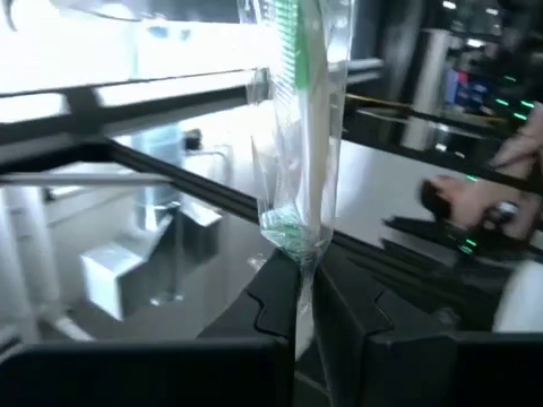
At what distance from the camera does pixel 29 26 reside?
1345 millimetres

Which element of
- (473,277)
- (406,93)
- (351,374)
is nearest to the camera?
(351,374)

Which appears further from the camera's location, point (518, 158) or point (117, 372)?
point (518, 158)

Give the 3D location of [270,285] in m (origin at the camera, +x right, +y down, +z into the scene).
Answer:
(0.000, 0.017, 0.079)

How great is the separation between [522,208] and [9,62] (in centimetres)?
204.6

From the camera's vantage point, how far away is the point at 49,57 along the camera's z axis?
4.719 feet

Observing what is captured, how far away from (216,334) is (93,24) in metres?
1.773

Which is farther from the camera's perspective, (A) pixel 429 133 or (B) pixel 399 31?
(B) pixel 399 31

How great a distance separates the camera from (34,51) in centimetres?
139.4

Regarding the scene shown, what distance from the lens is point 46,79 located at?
4.842 ft

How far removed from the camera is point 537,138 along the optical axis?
144.1cm

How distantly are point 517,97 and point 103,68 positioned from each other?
1.761m

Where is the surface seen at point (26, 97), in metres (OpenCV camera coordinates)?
(-0.881, -0.381, 1.317)

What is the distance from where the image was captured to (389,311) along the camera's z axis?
0.221ft

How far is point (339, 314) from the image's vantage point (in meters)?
0.077

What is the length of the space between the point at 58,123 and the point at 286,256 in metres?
1.508

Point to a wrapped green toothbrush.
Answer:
(304, 124)

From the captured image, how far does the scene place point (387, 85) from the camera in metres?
4.208
